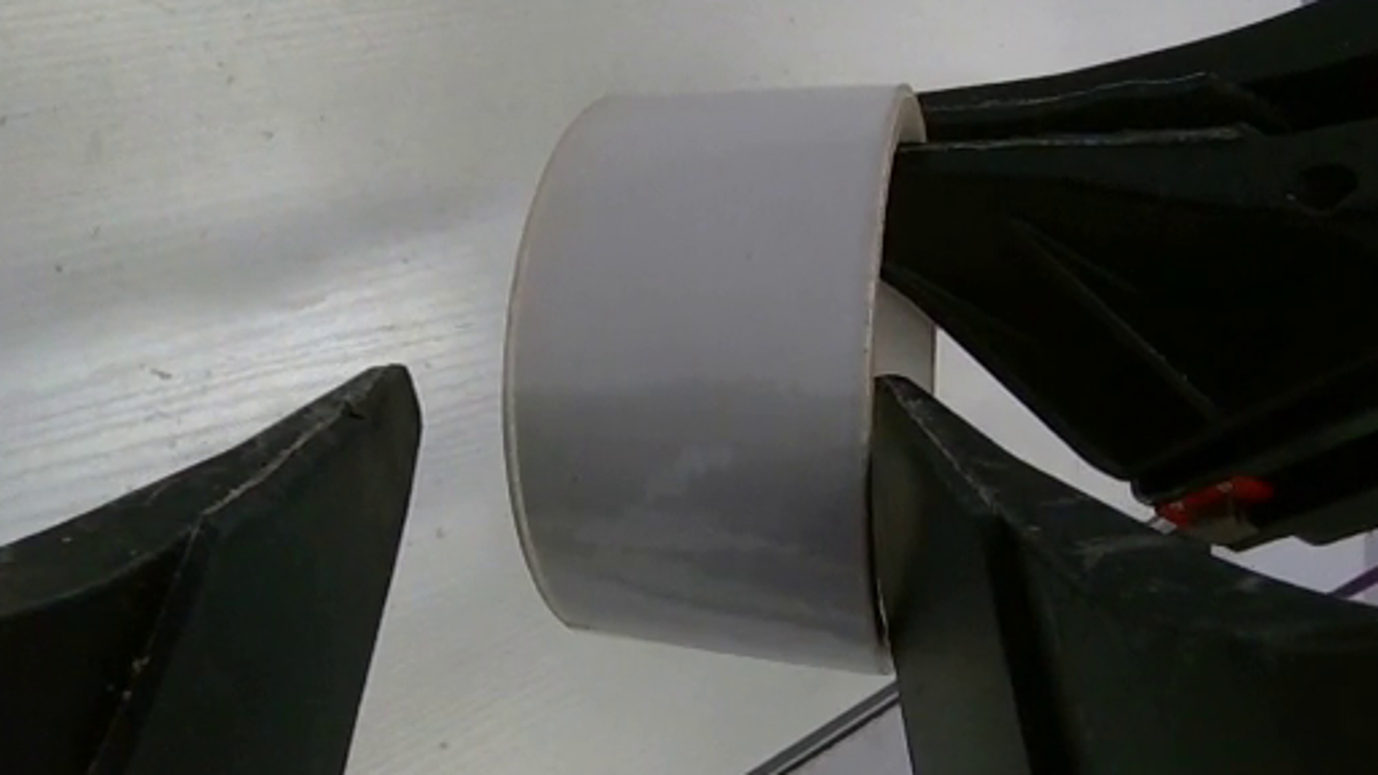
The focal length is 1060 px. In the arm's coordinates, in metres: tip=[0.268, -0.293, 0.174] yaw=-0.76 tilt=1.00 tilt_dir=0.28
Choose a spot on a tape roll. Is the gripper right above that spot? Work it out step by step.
Tape roll: at (706, 326)
Where the gripper would land: (633, 395)
Offset right in the picture ~ -0.005 m, after correcting for the viewing angle (in raw pixels, the point is right of the landing spot)
Offset up in the picture ~ 0.012 m
Picture right, in the arm's axes = (cos(yaw), sin(yaw)) = (cos(-0.76), sin(-0.76)) = (0.725, -0.689)
Picture up, in the arm's axes = (-sin(yaw), cos(yaw)) = (0.689, 0.725)
Move = offset right * picture right + offset up * picture up = -0.005 * (0.725, -0.689) + 0.012 * (0.689, 0.725) = (0.005, 0.012) m
Target = tip + move = (0.268, -0.293) + (0.005, 0.012) = (0.273, -0.281) m
Length of the move = sqrt(0.005**2 + 0.012**2) = 0.013 m
Lined up (within 0.02 m)? 0.013 < 0.02, so yes
